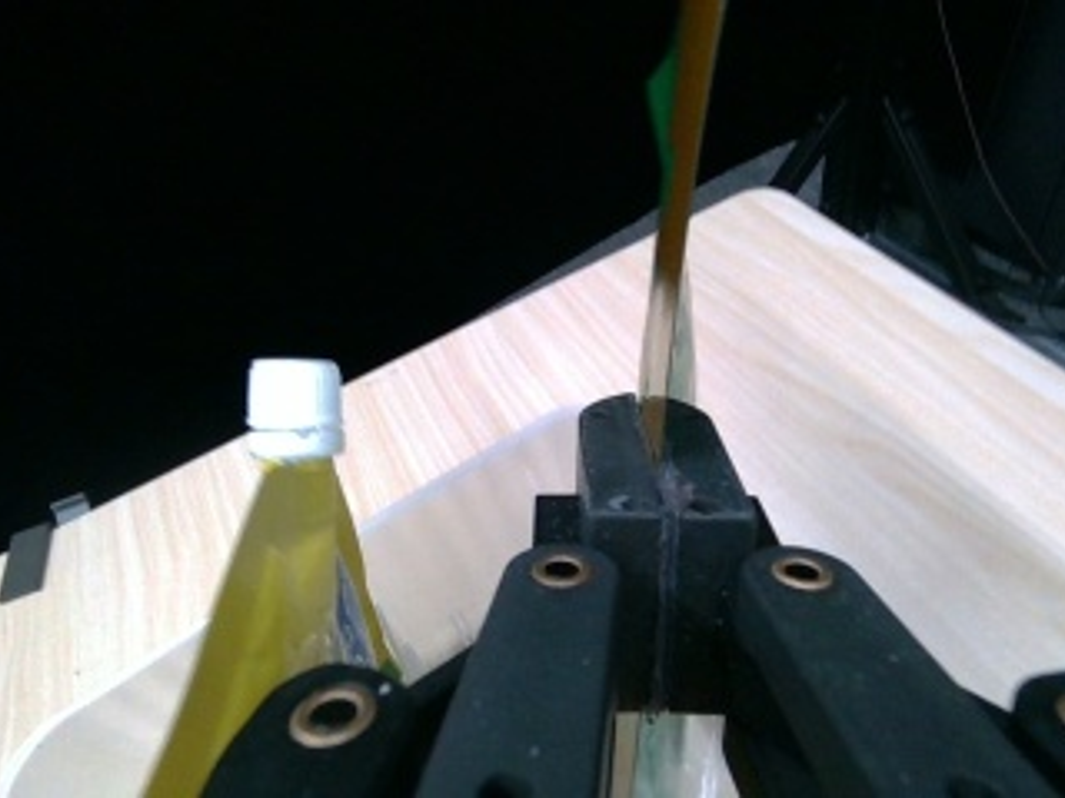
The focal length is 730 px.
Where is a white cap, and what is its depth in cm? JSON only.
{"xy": [294, 387], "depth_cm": 15.9}
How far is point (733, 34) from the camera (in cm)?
109.4
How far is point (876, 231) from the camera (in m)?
1.435
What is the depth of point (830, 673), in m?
0.057
